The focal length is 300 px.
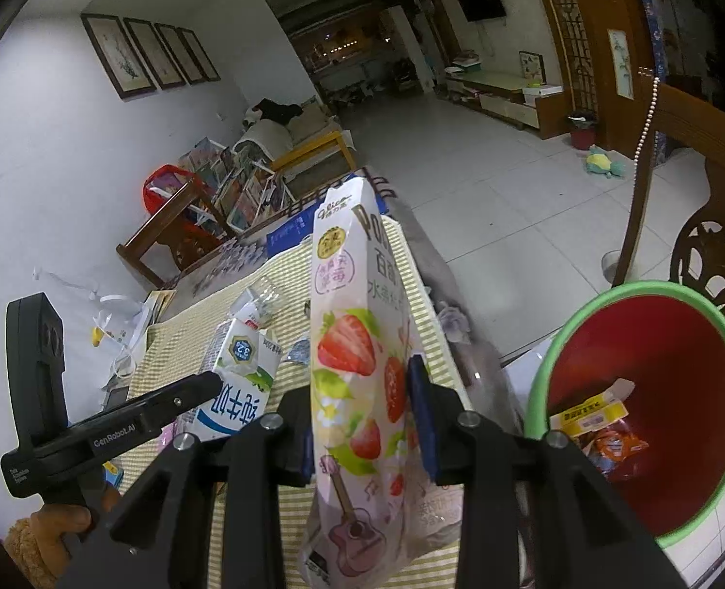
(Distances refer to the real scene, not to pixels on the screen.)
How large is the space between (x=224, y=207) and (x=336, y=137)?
97.5 centimetres

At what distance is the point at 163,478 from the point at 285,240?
58.6cm

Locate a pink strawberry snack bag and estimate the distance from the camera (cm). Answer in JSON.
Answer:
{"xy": [352, 352], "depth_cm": 8.6}

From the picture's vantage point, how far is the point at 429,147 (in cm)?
241.2

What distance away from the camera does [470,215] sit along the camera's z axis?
159.2 cm

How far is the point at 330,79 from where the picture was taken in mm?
4496

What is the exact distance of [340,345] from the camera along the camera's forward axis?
0.284 ft

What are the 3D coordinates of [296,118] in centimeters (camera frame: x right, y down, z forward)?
(-77.2, -200.2, 292.9)

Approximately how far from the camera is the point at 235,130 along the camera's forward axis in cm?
230.7

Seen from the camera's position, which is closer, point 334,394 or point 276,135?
point 334,394

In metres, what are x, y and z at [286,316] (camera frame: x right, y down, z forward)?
(-0.118, 0.034, 0.453)

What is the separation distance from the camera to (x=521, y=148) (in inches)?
72.99

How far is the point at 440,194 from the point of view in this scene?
6.060 ft

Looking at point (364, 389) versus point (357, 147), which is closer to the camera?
point (364, 389)

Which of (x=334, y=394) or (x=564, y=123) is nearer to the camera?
(x=334, y=394)

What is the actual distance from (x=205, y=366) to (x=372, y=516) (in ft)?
0.576

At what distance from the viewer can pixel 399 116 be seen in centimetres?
341.9

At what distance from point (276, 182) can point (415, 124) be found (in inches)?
81.67
